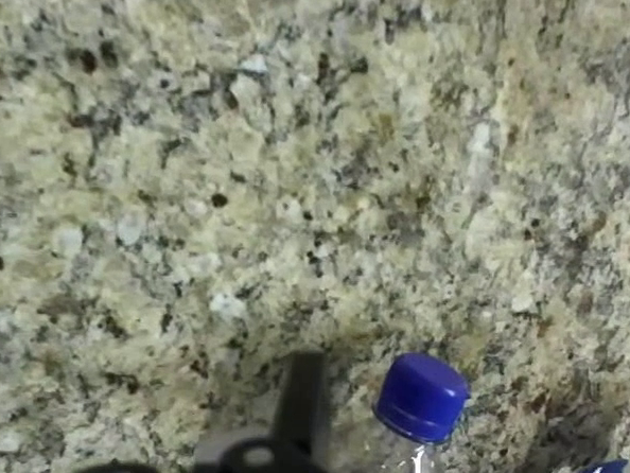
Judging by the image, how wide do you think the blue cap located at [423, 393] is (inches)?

1.2

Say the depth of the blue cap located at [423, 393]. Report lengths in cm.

27.7

